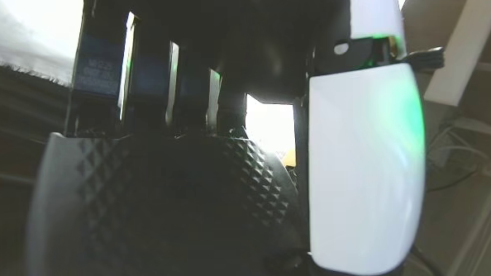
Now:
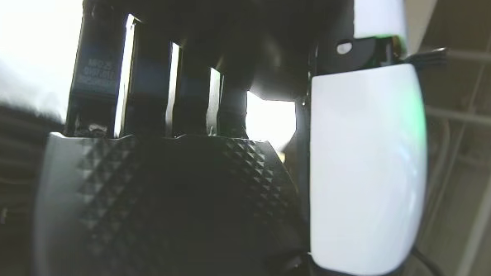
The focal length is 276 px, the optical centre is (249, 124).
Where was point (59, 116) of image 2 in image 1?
hidden
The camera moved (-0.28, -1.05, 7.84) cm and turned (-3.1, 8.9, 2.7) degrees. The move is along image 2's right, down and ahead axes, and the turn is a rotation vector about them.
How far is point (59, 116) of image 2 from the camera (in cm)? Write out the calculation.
Match in image 1: hidden, so can't triangulate
Depth ≈ 34.9 cm
